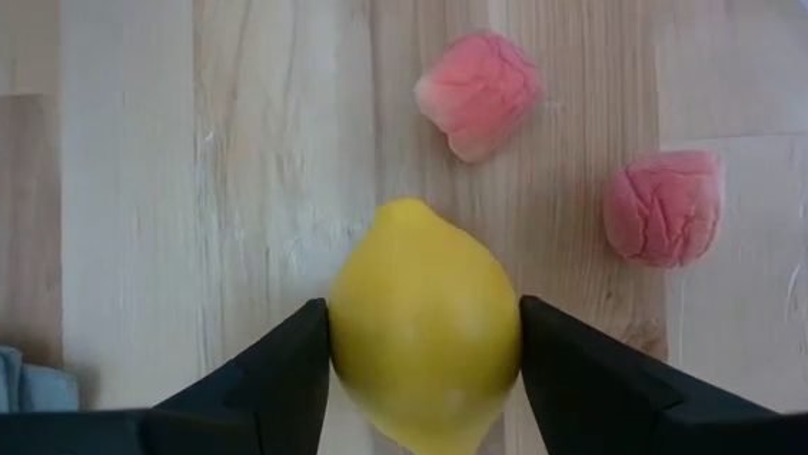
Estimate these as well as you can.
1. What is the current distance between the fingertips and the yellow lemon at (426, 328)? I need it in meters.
approx 0.020 m
